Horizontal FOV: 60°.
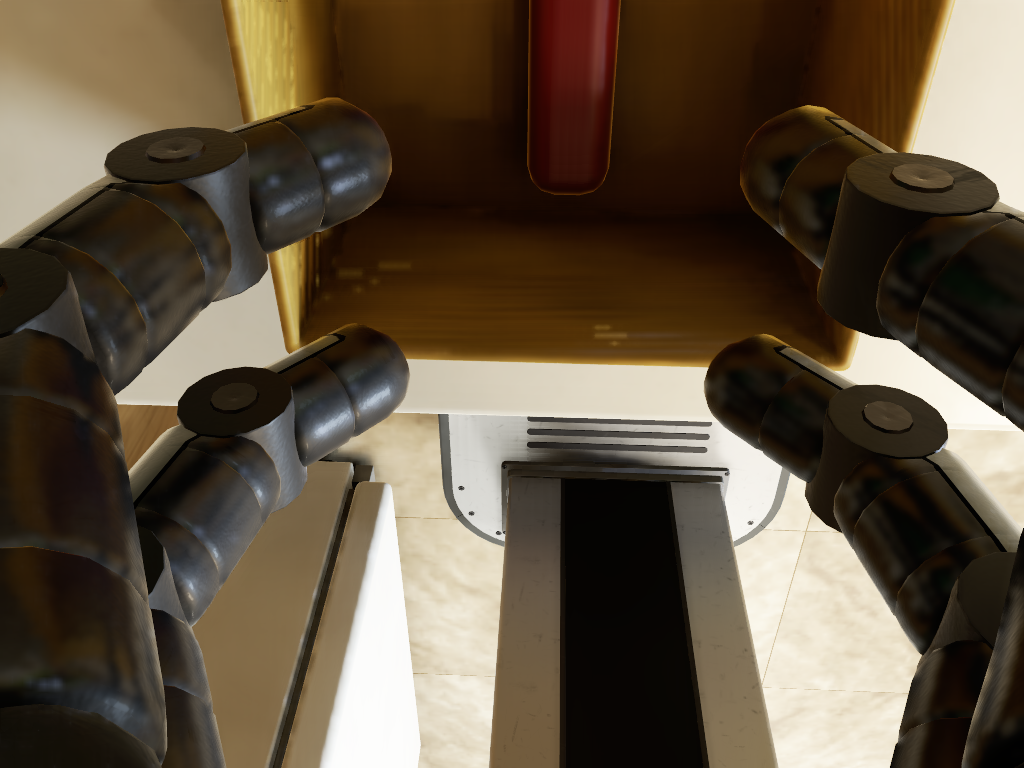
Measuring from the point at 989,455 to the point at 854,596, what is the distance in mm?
384

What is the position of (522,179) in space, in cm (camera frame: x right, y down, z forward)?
(0.3, -5.4, 23.7)

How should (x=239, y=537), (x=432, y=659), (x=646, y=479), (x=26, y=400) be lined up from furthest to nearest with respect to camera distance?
(x=432, y=659) > (x=646, y=479) > (x=239, y=537) > (x=26, y=400)

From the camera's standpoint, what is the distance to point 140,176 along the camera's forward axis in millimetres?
99

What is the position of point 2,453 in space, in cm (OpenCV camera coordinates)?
(-3.5, 0.5, 6.1)

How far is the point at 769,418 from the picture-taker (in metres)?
0.132

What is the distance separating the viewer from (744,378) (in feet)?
0.444

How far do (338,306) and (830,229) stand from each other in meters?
0.125

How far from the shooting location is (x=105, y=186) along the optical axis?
0.315 feet

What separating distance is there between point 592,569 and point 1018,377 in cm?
97.9

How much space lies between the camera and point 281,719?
43.94 inches

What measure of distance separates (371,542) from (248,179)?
1.282 meters

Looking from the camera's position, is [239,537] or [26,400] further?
[239,537]

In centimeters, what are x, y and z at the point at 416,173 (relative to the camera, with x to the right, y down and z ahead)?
(-2.5, -5.6, 23.7)

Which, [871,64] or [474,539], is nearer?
[871,64]

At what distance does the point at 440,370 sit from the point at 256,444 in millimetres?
159

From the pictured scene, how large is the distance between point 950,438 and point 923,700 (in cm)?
149.6

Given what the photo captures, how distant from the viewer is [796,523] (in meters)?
1.566

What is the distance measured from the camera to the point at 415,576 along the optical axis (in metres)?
1.699

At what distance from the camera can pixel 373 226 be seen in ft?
0.769

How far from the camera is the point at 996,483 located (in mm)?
1488

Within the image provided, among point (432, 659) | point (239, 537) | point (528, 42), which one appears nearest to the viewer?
point (239, 537)

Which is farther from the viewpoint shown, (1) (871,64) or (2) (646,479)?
(2) (646,479)
